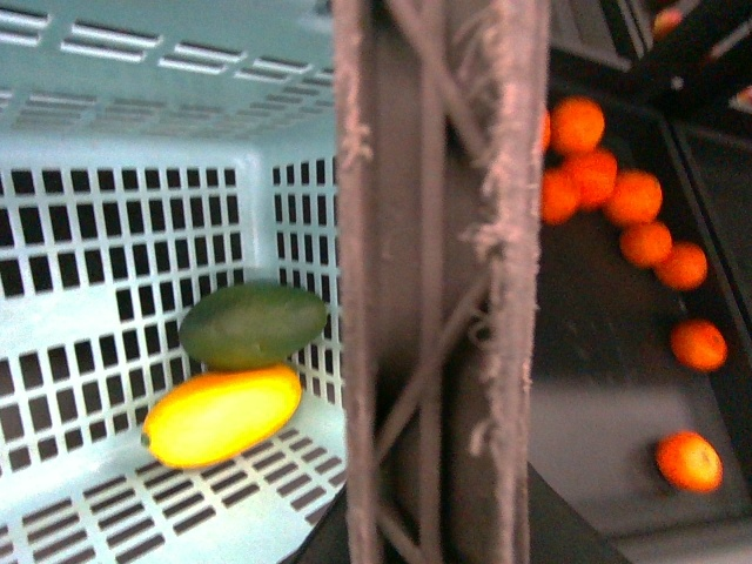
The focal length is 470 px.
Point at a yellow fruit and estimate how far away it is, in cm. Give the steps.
Position in the image: (217, 414)
Edge pixels: (149, 449), (296, 375)
Apparent size = sqrt((296 - 149)^2 + (449 - 375)^2) = 165 px
Real size ≈ 9.7 cm
Distance = focal length * real size / apparent size = 470 * 9.7 / 165 = 27.6 cm
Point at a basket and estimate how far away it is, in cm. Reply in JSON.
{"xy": [162, 167], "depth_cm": 30.3}
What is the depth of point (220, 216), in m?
0.330
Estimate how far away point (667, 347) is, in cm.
75.5
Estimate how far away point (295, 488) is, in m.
0.272
